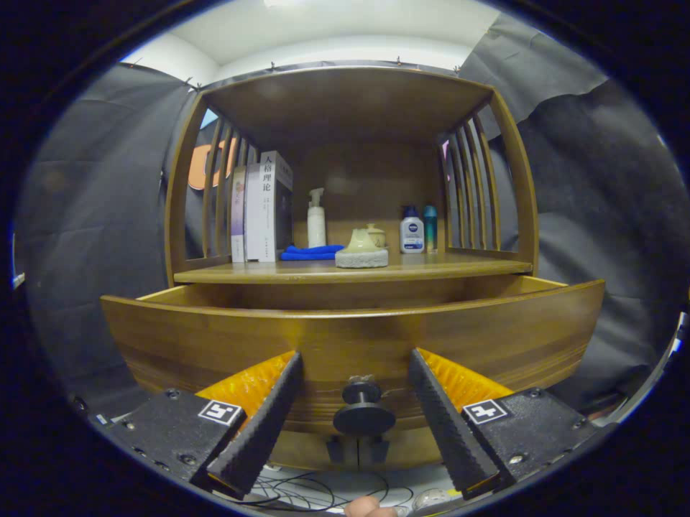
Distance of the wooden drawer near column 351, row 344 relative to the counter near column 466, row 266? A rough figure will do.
21 centimetres
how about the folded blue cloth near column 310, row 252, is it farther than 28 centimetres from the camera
Yes
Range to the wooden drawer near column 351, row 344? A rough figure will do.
14 centimetres
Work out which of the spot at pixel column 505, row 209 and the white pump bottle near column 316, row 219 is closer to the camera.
The white pump bottle near column 316, row 219
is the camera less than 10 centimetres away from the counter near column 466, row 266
No
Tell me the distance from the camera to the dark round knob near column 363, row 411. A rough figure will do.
9 centimetres
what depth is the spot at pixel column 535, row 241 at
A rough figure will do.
24 centimetres
